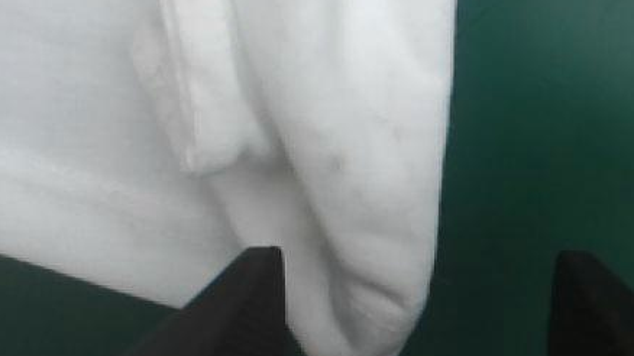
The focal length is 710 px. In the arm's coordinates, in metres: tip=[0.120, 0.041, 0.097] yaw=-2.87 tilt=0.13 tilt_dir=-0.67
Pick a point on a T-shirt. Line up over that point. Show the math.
T-shirt: pixel (339, 162)
Where the gripper would land: (417, 295)
Gap right in the image ≈ -0.014 m
Gap up in the image ≈ 0.025 m
Image right, in the arm's axes = (cos(yaw), sin(yaw)) = (cos(-2.87), sin(-2.87)) = (-0.963, -0.268)
Image up, in the arm's axes = (-sin(yaw), cos(yaw)) = (0.268, -0.963)
Move = gap right × image right + gap up × image up = -0.014 × (-0.963, -0.268) + 0.025 × (0.268, -0.963) = (0.020, -0.020) m
Goal = tip + move = (0.120, 0.041) + (0.020, -0.020) = (0.140, 0.021) m
Distance to move = √(0.020² + (-0.020)²) = 0.028 m
Lined up before the move (within 0.02 m)? 0.028 ≥ 0.02, so no
